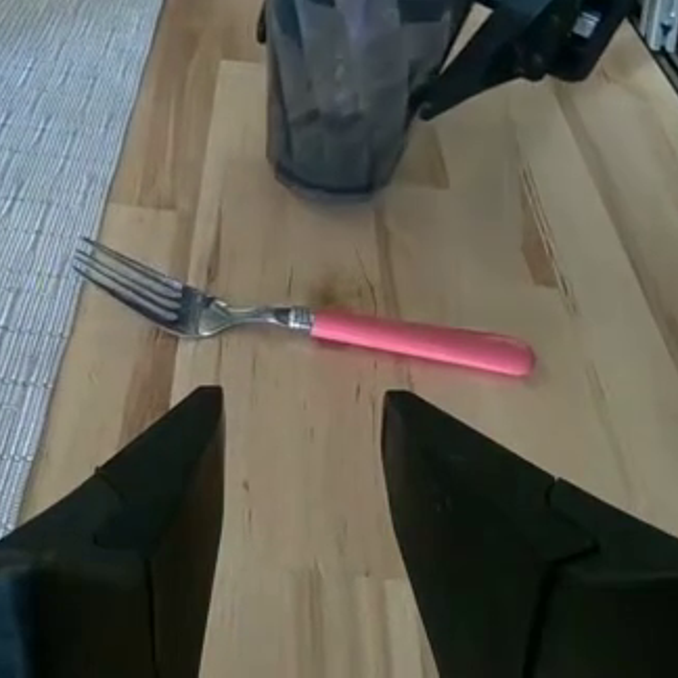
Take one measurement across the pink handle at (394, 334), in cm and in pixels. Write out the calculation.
Actual span ≈ 9.3 cm
Opposite edges: (314, 319), (532, 360)
Span in the image = sqrt((532 - 314)^2 + (360 - 319)^2) = 222 px
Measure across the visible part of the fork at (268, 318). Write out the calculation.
Actual span ≈ 19.2 cm
Opposite edges: (80, 275), (516, 376)
Span in the image = sqrt((516 - 80)^2 + (376 - 275)^2) = 448 px
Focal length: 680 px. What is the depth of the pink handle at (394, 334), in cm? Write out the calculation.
Depth = focal length * actual span / span in the image = 680 * 9.3 / 222 = 28.5 cm
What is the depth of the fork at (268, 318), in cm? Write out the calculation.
Depth = focal length * actual span / span in the image = 680 * 19.2 / 448 = 29.1 cm
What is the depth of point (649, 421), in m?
0.280
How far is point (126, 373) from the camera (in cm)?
26.6
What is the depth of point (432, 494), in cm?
8.5
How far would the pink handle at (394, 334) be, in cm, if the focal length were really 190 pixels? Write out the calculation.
Depth = focal length * actual span / span in the image = 190 * 9.3 / 222 = 8.0 cm
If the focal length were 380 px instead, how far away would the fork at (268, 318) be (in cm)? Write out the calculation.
Depth = focal length * actual span / span in the image = 380 * 19.2 / 448 = 16.3 cm
